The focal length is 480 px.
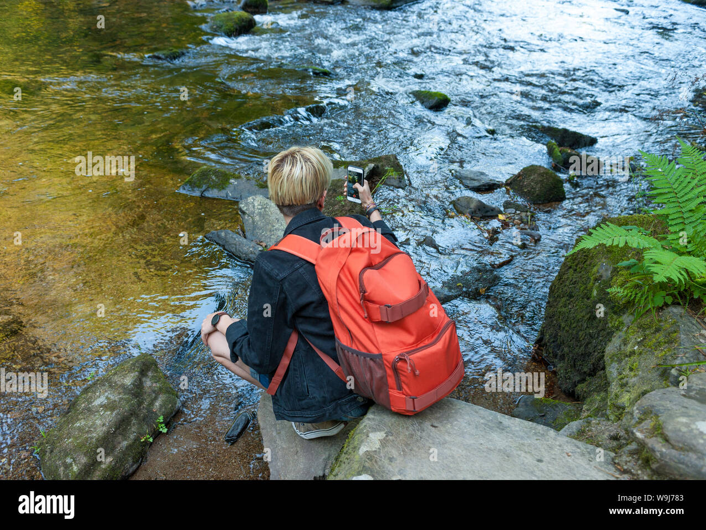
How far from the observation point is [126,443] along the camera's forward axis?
353cm

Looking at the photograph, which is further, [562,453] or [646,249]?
[646,249]

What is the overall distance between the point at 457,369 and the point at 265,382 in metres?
1.25

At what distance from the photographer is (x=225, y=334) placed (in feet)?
10.8

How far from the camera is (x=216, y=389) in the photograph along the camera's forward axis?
422 centimetres

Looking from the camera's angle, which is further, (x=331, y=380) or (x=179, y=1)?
(x=179, y=1)

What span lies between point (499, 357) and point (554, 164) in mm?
4927

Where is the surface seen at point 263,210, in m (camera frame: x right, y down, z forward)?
(-1.16, -0.71, 6.26)

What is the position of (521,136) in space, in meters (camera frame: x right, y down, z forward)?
(3.16, -2.41, 9.08)

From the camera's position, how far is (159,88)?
10289 millimetres

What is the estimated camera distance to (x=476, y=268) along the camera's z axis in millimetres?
5713

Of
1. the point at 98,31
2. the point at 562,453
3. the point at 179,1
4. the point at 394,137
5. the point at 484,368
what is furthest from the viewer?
the point at 179,1

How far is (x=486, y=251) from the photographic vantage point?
603 cm

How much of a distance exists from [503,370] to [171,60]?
11.2 metres

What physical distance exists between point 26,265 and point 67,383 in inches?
80.9

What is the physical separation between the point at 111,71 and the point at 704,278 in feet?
39.2

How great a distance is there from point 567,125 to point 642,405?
7.87 meters

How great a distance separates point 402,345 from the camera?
271 centimetres

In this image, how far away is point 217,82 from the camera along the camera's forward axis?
1079 cm

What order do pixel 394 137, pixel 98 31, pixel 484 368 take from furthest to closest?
1. pixel 98 31
2. pixel 394 137
3. pixel 484 368

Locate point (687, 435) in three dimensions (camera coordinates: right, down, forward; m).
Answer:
(1.67, 0.85, 2.41)

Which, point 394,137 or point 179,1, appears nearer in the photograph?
point 394,137

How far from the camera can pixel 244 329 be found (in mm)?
3229
